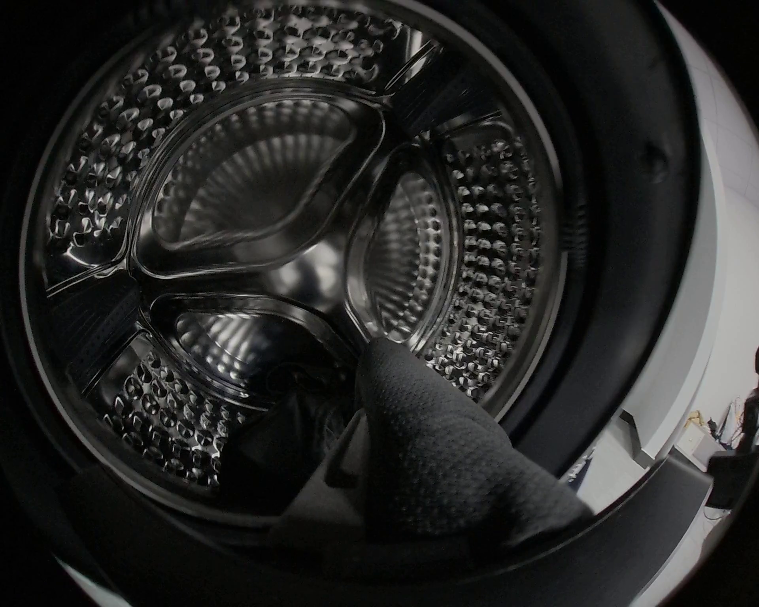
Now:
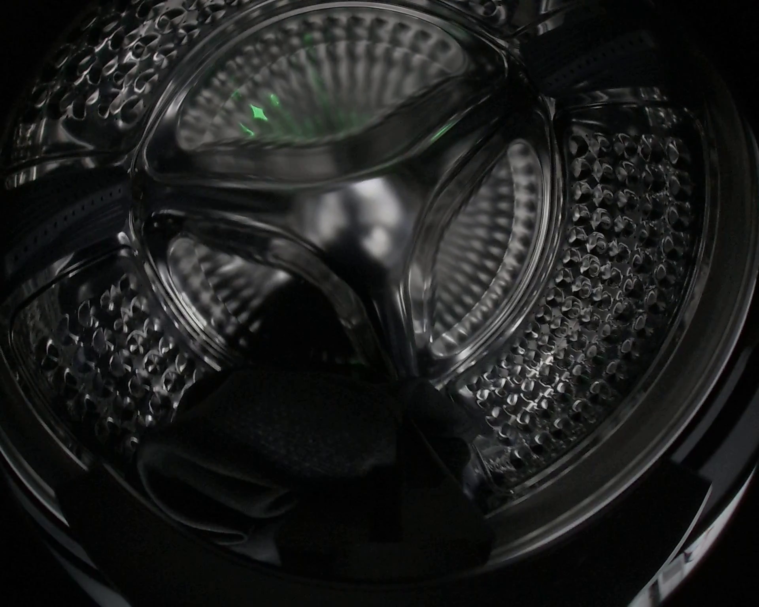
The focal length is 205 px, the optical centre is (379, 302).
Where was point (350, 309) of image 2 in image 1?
[321, 330]
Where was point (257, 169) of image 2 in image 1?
[230, 253]
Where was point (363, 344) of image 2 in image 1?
[336, 350]
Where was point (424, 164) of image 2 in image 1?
[339, 222]
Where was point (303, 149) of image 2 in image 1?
[258, 233]
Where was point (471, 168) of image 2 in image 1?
[373, 211]
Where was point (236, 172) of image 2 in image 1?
[215, 258]
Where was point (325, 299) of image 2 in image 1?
[301, 327]
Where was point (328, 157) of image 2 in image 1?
[277, 236]
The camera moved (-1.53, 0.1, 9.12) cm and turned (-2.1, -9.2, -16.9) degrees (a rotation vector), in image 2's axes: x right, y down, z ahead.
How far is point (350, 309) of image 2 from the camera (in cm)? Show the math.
Match in image 1: (321, 330)
Lens distortion: small
Without the rotation = (321, 330) rotated by (2.1, 9.2, 16.9) degrees = (351, 309)
Shift in x = 351 − 350 = 1 px, too small to triangulate
Depth ≈ 19.7 cm
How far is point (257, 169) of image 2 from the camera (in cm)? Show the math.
Match in image 1: (230, 253)
Lens distortion: too large to triangulate
Depth ≈ 13.6 cm
